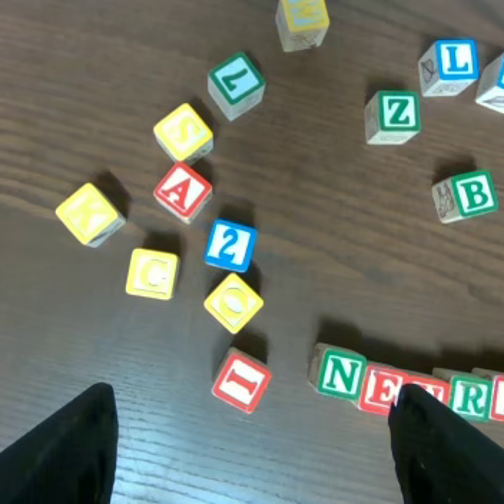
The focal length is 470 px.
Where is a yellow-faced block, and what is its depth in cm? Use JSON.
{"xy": [234, 304], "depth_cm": 30.8}
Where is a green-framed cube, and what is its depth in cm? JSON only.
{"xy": [393, 108], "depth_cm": 32.8}
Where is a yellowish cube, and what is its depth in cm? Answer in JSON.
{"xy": [182, 131], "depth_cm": 31.4}
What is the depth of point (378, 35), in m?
0.364
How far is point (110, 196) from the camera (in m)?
0.337
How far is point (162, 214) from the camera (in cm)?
33.9
